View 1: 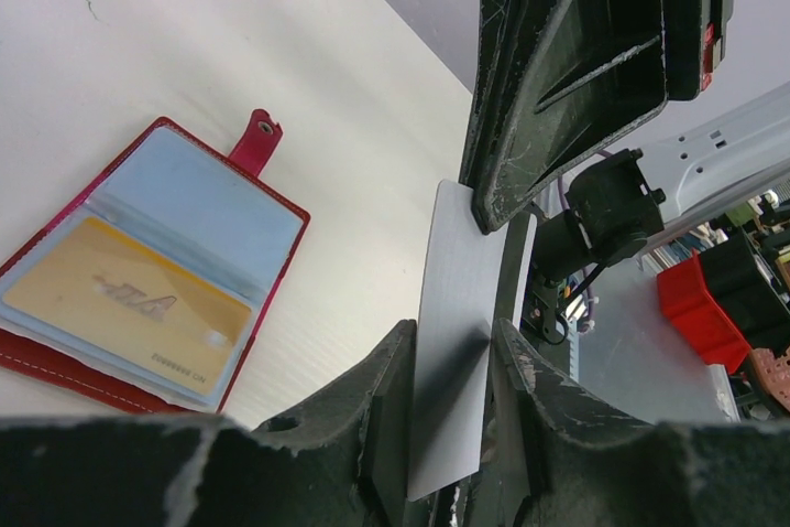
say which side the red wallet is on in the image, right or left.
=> left
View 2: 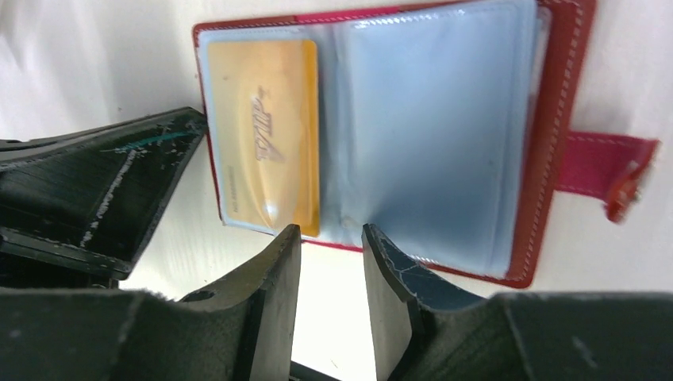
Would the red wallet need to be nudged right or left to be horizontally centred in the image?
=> left
